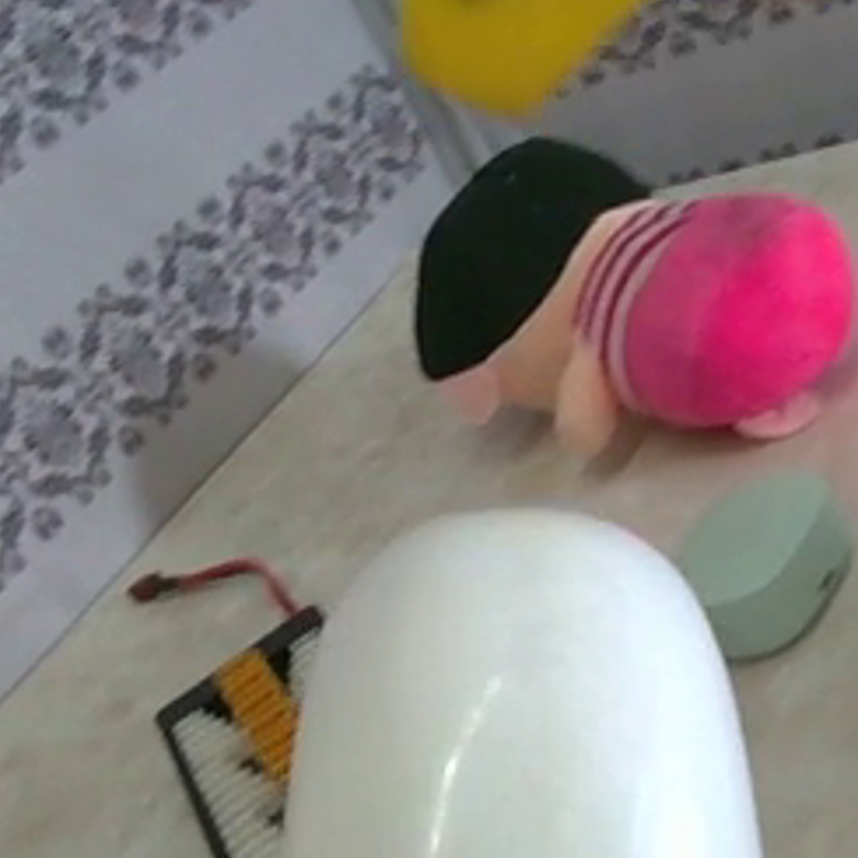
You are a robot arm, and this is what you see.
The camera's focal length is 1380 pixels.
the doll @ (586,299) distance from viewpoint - 0.486 m
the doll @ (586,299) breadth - 0.091 m
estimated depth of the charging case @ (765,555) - 0.373 m
